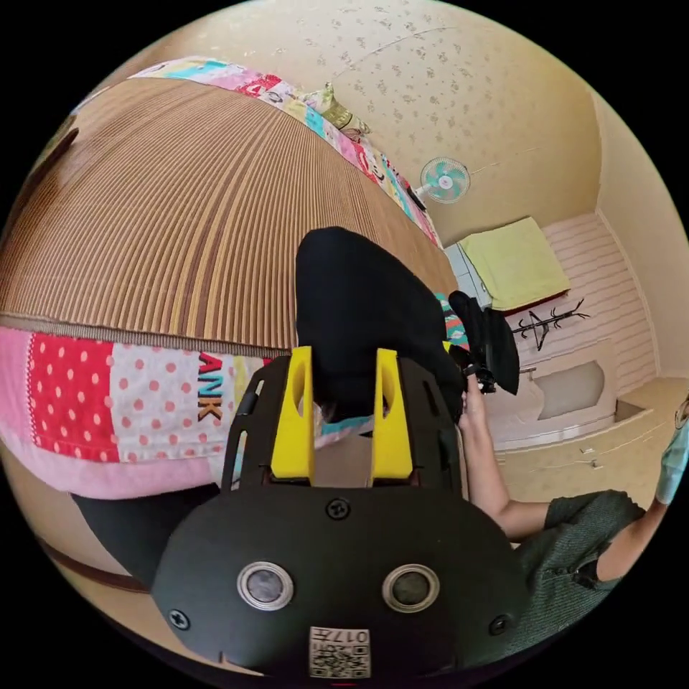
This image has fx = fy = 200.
Could you work out the distance between the surface at 481,255 and the surface at 494,300?
[A] 449 mm
[B] 636 mm
Answer: B
Not the pixel distance, the real one: how far is the surface at 395,217 from the surface at 313,186?
[A] 972 mm
[B] 545 mm
[C] 1735 mm
[D] 305 mm
Answer: B
From this vantage point, how far off is the surface at 499,240?
[A] 979 mm
[B] 1944 mm
Answer: B
How far is the surface at 494,300 from where the picture was taken?
[A] 3794 mm
[B] 1962 mm
Answer: B
Tell me the distance between the camera and the surface at 481,255.
[A] 648 mm
[B] 2076 mm
[C] 1160 mm
[D] 362 mm
Answer: B
What depth does the camera see the surface at 395,217 at?
[A] 798 mm
[B] 3292 mm
[C] 1620 mm
[D] 393 mm
Answer: A
